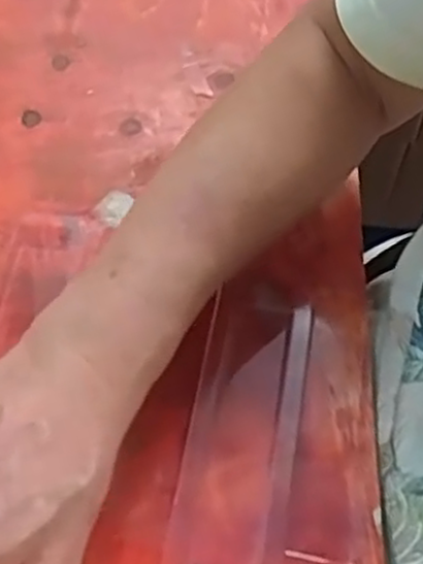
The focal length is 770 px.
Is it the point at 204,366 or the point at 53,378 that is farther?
the point at 204,366

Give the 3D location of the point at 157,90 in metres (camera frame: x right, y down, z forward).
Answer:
(-0.035, -0.122, 0.477)

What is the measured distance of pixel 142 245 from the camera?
321 mm

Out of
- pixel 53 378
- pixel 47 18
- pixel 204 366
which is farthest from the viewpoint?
pixel 47 18

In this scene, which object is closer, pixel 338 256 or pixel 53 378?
pixel 53 378

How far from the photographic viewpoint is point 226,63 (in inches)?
19.33

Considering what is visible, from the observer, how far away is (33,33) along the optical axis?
50.3cm

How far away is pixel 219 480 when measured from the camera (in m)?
0.356

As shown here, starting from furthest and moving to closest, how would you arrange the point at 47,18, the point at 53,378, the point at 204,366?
1. the point at 47,18
2. the point at 204,366
3. the point at 53,378

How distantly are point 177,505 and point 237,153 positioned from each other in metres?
0.153

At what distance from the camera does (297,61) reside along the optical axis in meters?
0.343

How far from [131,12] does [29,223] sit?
0.619 feet

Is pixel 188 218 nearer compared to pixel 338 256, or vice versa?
pixel 188 218

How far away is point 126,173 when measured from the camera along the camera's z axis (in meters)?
0.444

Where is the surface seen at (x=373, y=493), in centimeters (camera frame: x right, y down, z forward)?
(7.1, 9.0, 35.3)

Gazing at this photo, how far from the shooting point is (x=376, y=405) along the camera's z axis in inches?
14.75

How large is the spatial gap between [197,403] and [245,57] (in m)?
0.240

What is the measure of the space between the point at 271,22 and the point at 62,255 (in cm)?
22.6

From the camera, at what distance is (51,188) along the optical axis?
0.436 metres

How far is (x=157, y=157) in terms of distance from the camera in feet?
1.469

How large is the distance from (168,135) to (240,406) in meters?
0.173

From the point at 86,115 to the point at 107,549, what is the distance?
9.84 inches

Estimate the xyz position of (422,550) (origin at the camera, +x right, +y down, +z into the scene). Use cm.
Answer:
(8.5, 10.6, 33.1)
